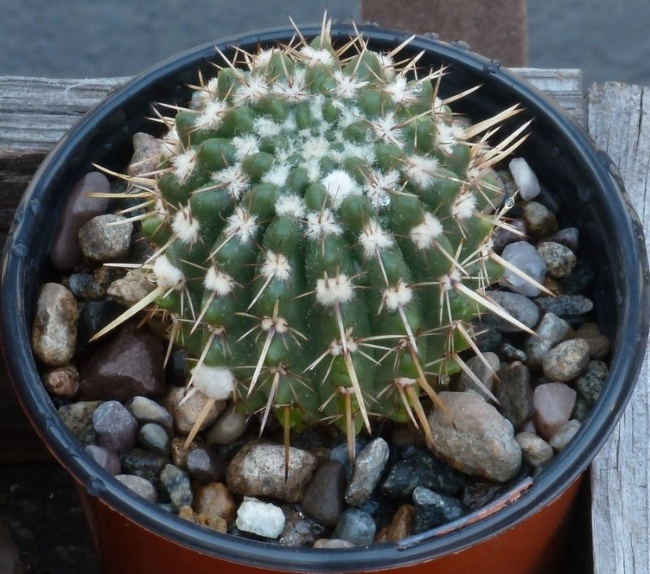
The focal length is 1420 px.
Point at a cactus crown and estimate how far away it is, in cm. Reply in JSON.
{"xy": [323, 233], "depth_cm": 28.4}
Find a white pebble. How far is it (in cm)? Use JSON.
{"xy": [260, 518], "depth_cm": 31.5}
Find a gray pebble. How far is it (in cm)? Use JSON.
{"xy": [54, 325], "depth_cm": 33.5}
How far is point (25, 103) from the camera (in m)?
0.38
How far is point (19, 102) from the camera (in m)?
0.38
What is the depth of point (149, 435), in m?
0.33
